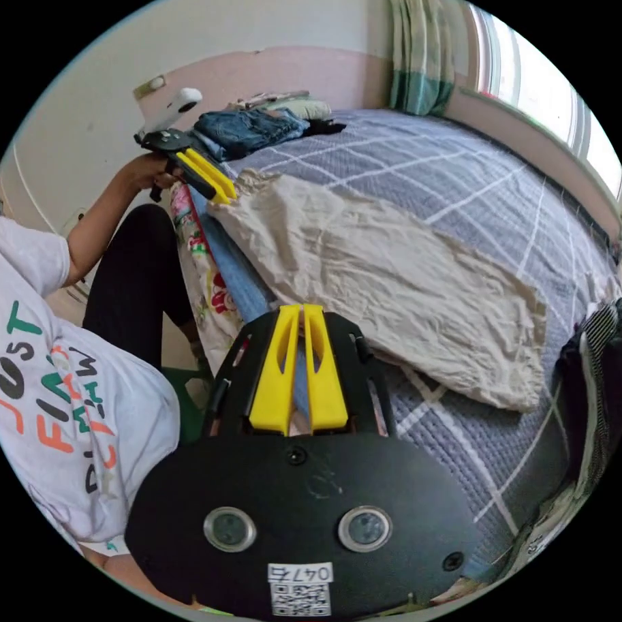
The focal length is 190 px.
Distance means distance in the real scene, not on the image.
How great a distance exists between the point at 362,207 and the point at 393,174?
8.29 inches

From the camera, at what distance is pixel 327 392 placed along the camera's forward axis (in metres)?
0.07

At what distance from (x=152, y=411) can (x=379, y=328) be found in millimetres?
398

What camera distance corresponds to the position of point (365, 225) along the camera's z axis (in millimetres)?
245

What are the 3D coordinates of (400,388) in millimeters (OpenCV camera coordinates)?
(91, 78, 171)

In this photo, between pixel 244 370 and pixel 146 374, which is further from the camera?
pixel 146 374

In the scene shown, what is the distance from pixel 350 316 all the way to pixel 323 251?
86 millimetres

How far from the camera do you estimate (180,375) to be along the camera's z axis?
45.9 cm

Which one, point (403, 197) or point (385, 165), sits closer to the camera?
point (403, 197)

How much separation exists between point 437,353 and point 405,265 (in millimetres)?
112

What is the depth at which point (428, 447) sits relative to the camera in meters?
0.14

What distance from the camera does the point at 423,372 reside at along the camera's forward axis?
0.16 m

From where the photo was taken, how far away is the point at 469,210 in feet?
0.96

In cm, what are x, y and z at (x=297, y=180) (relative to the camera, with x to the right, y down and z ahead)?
(-2.5, -24.0, 30.5)

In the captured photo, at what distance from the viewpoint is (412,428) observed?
151 mm

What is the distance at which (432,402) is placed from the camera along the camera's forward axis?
160 millimetres

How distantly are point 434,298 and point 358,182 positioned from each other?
293 millimetres

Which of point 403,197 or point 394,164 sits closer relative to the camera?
point 403,197

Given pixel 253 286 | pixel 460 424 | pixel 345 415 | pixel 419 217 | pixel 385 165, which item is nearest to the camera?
pixel 345 415

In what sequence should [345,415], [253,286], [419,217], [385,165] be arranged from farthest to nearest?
[385,165], [419,217], [253,286], [345,415]

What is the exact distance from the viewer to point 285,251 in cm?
22.9

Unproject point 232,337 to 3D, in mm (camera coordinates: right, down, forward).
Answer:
(-96, 32, 222)

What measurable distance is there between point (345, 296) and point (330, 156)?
453mm
